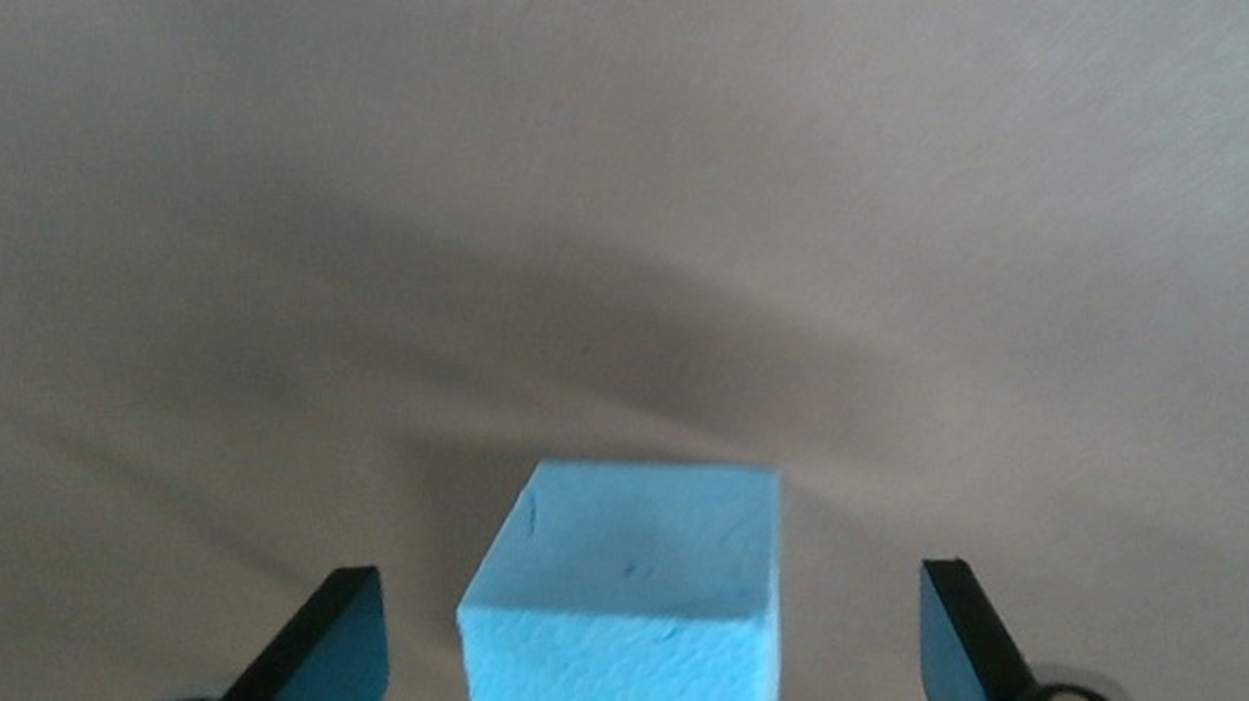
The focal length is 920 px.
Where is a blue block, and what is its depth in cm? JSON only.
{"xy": [626, 640], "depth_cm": 16.5}
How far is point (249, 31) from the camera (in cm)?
20.5
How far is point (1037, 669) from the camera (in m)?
0.22
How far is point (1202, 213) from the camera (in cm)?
19.5
